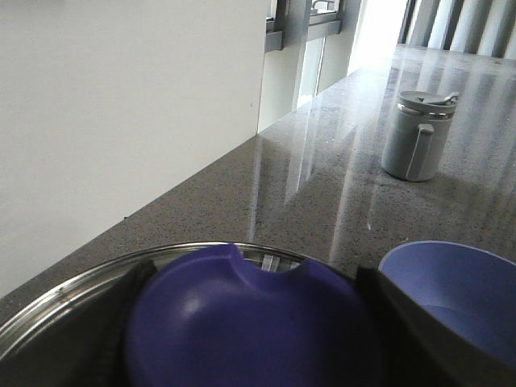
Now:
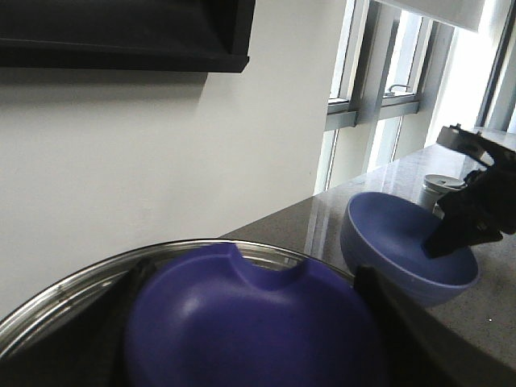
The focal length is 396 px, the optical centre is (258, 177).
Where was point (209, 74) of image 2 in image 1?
out of view
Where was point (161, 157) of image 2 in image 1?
[7, 91]
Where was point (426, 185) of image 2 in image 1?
[402, 105]
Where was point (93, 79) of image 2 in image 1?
out of view
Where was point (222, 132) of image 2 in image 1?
[119, 44]
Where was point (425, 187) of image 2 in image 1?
[401, 107]
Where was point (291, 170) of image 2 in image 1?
[229, 102]
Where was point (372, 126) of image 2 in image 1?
[301, 49]
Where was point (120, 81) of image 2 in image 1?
out of view
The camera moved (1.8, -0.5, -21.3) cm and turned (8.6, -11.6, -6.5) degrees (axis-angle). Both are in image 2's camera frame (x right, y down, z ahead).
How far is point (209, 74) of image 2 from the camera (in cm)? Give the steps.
Match in image 1: out of view, so can't triangulate
Estimated depth ~ 56.1 cm
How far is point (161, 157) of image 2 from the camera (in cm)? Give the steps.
Match in image 1: (7, 91)
Lens distortion: small
Without the rotation = (7, 91) rotated by (-8.6, 11.6, 6.5) degrees = (119, 137)
Disparity in x = 119 - 161 = -42 px
Pixels from centre = 119 - 258 = -139 px
Depth = (focal length * move right - pixels from centre * move ahead) / disparity = (396 * 1.8 - (-139) * (-21.3)) / (-42) = (712.8 - 2960.7) / (-42) = -2247.9 / (-42) = 53.5 cm
